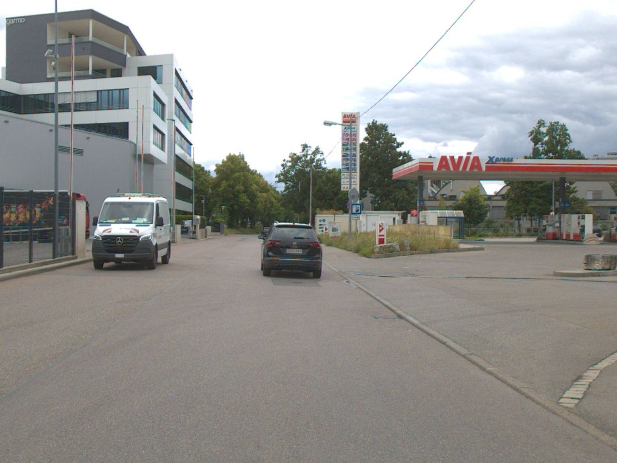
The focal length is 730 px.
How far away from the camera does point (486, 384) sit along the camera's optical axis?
766cm

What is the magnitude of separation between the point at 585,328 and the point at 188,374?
673cm

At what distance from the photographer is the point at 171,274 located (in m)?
21.4

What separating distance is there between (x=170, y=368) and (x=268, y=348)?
1768 mm

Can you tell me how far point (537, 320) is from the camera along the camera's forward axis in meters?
12.6

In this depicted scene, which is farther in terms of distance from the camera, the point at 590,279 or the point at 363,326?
the point at 590,279

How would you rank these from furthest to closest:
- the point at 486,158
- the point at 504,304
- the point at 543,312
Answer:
the point at 486,158 > the point at 504,304 > the point at 543,312

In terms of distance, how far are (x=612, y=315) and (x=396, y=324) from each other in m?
3.90

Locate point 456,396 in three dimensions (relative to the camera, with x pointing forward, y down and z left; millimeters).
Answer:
(7130, 1512, -1418)

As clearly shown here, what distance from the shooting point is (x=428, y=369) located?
8452 mm

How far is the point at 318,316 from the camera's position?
42.8ft

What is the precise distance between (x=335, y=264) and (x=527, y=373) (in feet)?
68.9

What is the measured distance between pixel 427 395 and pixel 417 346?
3.09 meters

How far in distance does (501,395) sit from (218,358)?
3251 millimetres

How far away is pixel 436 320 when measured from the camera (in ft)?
41.7

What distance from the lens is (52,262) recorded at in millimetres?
23530

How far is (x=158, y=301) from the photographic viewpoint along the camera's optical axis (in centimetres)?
1430

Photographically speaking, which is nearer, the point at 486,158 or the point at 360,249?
the point at 360,249

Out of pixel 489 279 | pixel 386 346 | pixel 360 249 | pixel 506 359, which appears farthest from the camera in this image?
pixel 360 249

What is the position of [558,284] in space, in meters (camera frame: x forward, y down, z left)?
(19.10, 1.30, -6.41)

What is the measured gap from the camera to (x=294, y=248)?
71.0 ft

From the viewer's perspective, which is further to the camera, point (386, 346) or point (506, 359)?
point (386, 346)

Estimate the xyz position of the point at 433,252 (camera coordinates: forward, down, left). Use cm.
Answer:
(3614, 96, -607)
